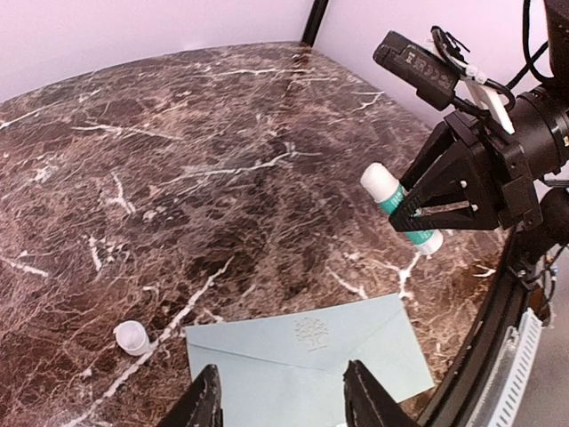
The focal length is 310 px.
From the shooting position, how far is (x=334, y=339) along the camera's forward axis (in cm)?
25.9

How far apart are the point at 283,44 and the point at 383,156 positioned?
448mm

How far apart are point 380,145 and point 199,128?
0.299 meters

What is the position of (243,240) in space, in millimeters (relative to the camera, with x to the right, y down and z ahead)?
(-35, 26, 310)

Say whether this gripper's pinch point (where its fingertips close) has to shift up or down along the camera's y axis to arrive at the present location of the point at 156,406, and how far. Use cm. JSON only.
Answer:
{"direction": "down", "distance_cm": 9.4}

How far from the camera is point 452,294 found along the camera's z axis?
32.9 centimetres

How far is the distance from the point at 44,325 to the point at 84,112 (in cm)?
31.9

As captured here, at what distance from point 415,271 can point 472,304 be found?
9.7cm

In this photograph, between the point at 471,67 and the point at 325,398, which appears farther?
the point at 325,398

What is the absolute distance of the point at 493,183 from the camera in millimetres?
158

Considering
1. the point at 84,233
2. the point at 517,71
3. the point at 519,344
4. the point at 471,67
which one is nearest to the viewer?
the point at 471,67

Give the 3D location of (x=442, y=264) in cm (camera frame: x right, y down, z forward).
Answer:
(21.6, 6.5, 35.7)

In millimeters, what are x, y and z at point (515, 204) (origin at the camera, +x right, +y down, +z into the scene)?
(145, -6, 147)

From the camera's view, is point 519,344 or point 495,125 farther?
point 519,344

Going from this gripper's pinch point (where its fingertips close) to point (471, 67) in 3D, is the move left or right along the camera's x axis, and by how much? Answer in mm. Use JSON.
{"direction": "right", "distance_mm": 108}

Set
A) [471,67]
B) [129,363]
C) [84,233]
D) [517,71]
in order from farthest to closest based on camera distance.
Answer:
1. [517,71]
2. [84,233]
3. [129,363]
4. [471,67]

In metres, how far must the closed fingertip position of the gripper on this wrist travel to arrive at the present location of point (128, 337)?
0.163

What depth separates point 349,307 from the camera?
0.286 m

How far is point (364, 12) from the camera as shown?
2.206 feet

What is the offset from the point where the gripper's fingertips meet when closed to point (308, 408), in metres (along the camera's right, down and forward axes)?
(0.023, 0.104, 0.122)

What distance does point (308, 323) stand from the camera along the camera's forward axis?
0.266 metres

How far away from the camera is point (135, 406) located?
0.186 meters

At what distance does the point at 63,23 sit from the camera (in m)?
0.371

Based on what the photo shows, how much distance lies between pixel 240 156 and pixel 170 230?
0.145 metres

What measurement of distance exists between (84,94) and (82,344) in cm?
39.5

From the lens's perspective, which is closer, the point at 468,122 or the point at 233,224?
the point at 468,122

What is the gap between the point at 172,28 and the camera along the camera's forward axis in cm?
53.7
